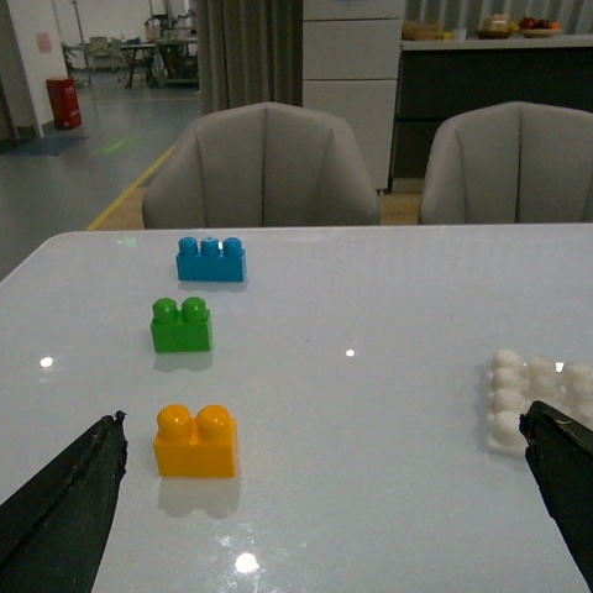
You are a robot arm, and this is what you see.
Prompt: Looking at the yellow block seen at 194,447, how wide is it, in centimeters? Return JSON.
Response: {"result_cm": 6.5}

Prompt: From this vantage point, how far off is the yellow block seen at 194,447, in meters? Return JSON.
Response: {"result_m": 0.390}

